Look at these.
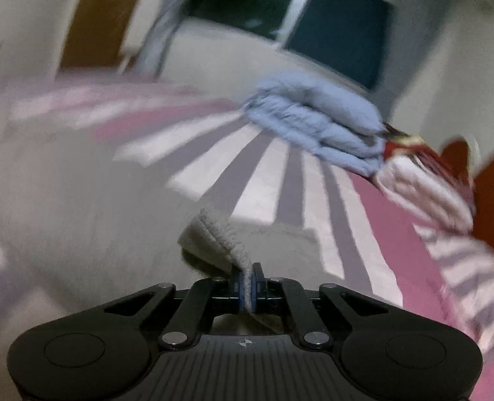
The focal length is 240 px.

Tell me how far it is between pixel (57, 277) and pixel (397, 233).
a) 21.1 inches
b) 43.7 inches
a)
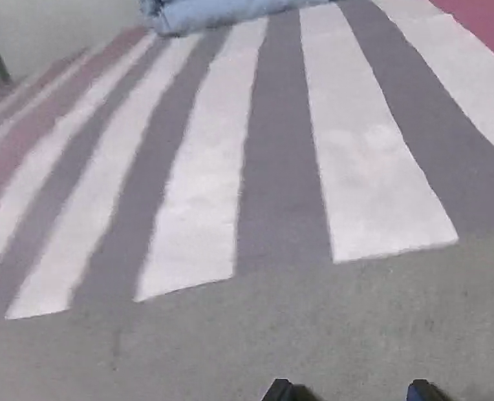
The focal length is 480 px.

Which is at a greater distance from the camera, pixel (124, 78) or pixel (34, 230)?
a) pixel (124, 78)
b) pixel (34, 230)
a)
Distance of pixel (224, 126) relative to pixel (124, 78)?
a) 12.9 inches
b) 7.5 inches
a)
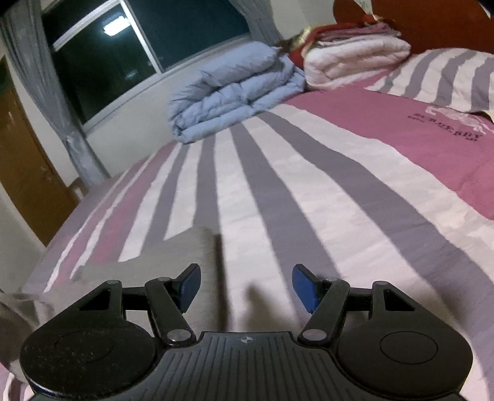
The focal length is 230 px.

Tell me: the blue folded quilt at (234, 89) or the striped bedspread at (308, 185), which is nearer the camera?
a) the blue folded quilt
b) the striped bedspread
b)
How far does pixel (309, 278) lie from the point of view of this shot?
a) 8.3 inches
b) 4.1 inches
b)
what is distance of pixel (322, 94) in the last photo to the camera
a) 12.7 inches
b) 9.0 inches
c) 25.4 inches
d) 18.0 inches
c)
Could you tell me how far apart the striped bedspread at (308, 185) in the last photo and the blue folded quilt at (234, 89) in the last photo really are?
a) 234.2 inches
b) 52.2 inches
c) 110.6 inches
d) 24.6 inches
d)
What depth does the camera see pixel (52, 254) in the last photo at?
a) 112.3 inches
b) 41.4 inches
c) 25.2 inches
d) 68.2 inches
c)
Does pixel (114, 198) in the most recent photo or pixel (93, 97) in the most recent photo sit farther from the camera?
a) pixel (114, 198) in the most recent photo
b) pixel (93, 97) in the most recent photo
b)
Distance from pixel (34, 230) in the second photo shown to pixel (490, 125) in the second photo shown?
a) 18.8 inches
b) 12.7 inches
b)
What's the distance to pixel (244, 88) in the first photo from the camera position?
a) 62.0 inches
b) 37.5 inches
a)
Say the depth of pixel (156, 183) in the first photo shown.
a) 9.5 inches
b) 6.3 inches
a)
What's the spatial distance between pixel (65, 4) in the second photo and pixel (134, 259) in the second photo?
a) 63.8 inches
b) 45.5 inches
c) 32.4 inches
a)
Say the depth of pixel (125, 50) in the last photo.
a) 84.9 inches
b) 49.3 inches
b)
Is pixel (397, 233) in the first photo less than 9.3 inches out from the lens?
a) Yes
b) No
b)
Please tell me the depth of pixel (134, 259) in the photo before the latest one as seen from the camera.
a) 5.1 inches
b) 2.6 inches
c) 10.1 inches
c)
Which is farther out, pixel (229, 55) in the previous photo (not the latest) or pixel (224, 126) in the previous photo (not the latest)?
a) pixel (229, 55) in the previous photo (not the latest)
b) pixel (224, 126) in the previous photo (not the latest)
a)
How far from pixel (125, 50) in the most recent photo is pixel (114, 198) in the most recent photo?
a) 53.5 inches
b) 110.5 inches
a)
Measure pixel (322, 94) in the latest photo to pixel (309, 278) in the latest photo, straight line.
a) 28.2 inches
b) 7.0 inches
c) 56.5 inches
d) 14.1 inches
a)
